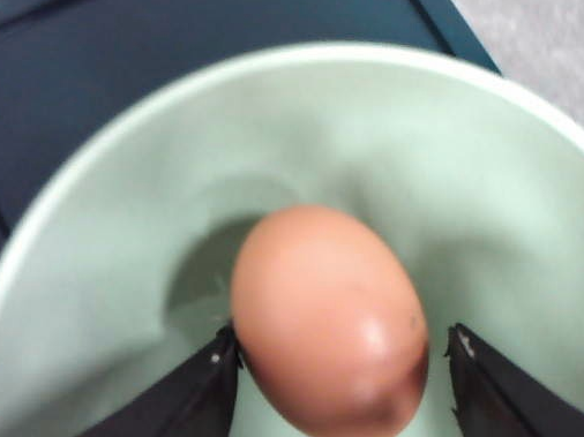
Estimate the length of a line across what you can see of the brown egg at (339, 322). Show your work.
True size ≈ 3.9 cm
Opposite edges: (244, 357), (415, 296)
Apparent size = √((415 − 244)² + (357 − 296)²) = 182 px
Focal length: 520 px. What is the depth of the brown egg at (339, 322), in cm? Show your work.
Depth = focal length × true size / apparent size = 520 × 3.9 / 182 = 11.1 cm
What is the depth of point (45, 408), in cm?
10.1
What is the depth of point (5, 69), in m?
0.162
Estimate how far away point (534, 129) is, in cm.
11.3
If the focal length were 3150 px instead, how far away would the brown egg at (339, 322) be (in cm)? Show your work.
Depth = focal length × true size / apparent size = 3150 × 3.9 / 182 = 67.5 cm
